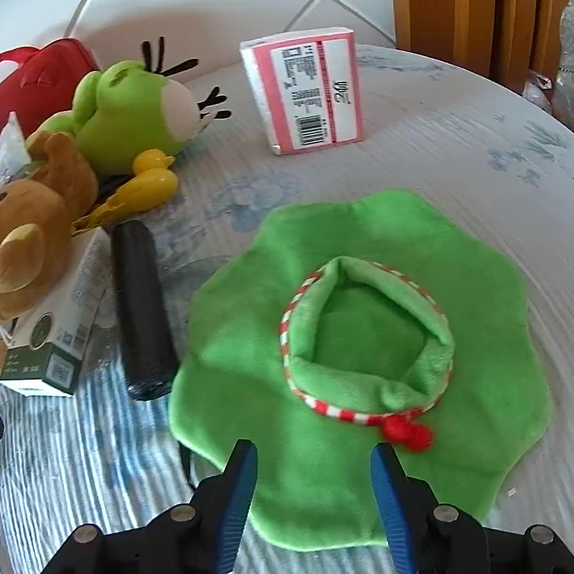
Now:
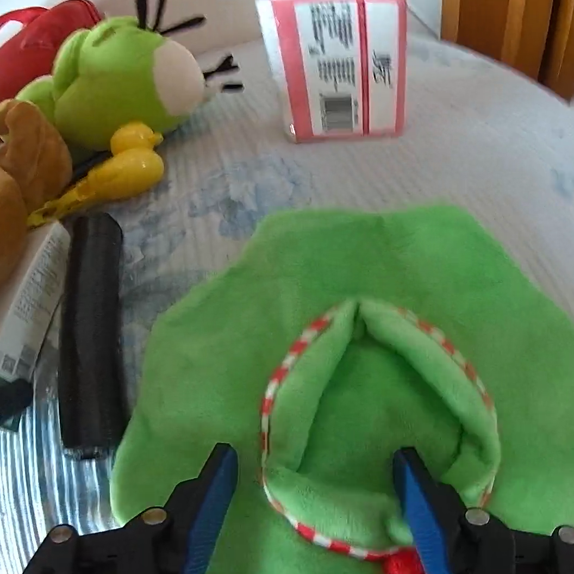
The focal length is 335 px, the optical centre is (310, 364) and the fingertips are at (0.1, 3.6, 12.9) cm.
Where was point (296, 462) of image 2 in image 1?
[310, 355]
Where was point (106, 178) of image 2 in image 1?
[133, 191]
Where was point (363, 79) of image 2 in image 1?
[327, 101]
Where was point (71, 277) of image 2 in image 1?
[120, 266]
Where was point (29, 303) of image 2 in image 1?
[82, 291]
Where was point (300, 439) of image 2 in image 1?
[310, 342]
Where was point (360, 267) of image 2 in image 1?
[339, 238]
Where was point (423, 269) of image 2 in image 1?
[385, 234]
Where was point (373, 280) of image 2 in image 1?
[349, 245]
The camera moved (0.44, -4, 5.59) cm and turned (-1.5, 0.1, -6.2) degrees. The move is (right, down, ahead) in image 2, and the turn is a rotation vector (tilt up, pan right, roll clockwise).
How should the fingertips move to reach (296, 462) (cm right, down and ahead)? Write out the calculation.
Same point in image 1: (310, 355)
Lens distortion: small
With the camera's turn undone = (310, 355) rotated by (1.5, -0.1, 6.2) degrees = (311, 346)
Disparity in y = 346 - 462 = -116 px
Pixels from centre = 346 - 364 = -18 px
Depth = (focal length * move down - pixels from centre * move ahead) / disparity = (335 * (-4) - (-18) * 5.59) / (-116) = (-1340 - (-100.62)) / (-116) = -1239.38 / (-116) = 10.7 cm
Right of the camera = (x - centre x) * depth / focal length = (296 - 310) * 10.7 / 335 = -0.4 cm
Down from the camera = (y - centre y) * depth / focal length = (462 - 364) * 10.7 / 335 = 3.1 cm
Offset = (right, down, depth) - fingertips = (-0.4, 3.1, 10.7) - (0.1, 3.6, 12.9) = (-0.5, -0.5, -2.2) cm
Between the fingers? yes
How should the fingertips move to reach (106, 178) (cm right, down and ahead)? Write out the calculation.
Same point in image 1: (133, 191)
Lens distortion: too large to triangulate
Depth ≈ 17.1 cm
Right of the camera ≈ -13.9 cm
Down from the camera ≈ -12.7 cm
Offset = (right, down, depth) - fingertips = (-13.9, -12.7, 17.1) - (0.1, 3.6, 12.9) = (-14.0, -16.3, 4.2) cm
Between the fingers? no
